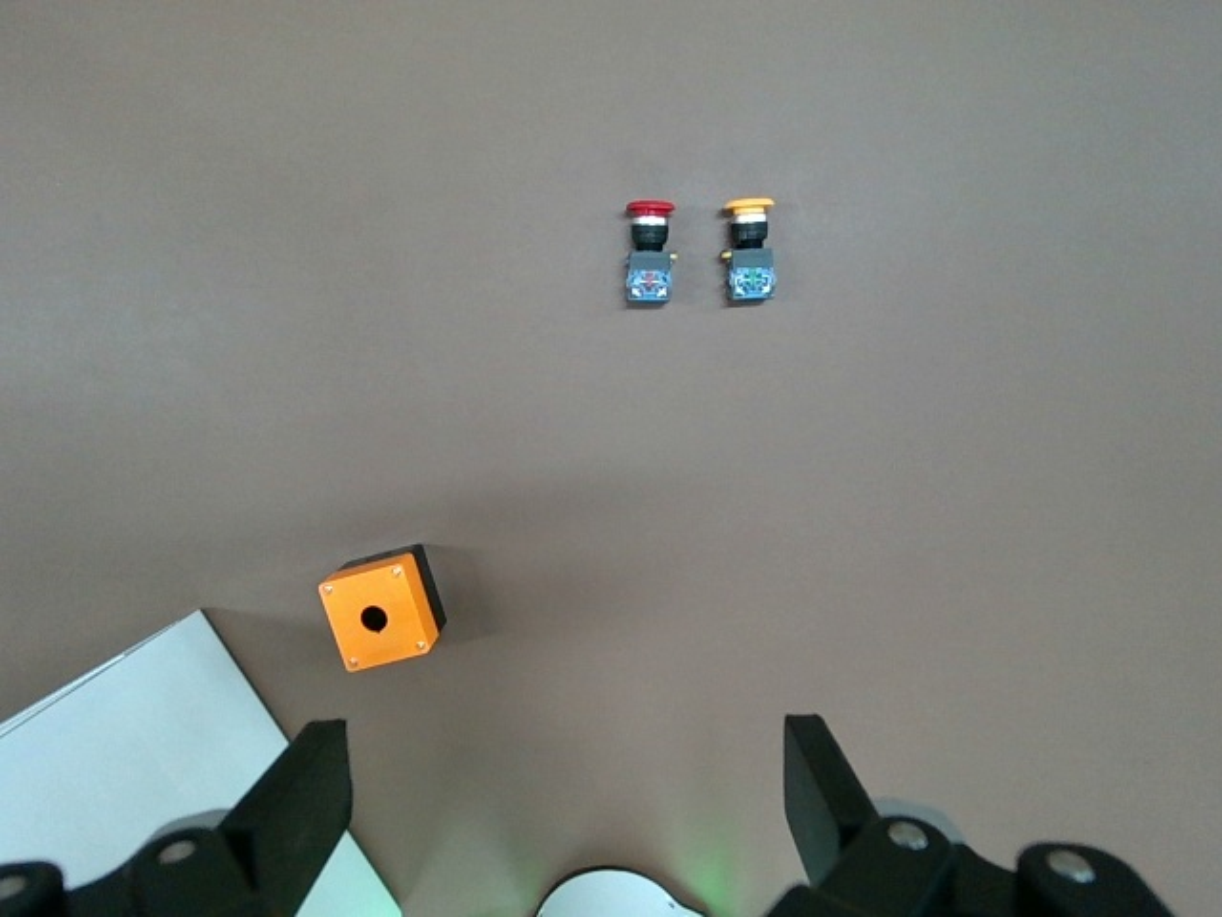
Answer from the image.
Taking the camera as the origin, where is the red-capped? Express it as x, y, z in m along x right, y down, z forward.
0.021, -0.196, 0.573
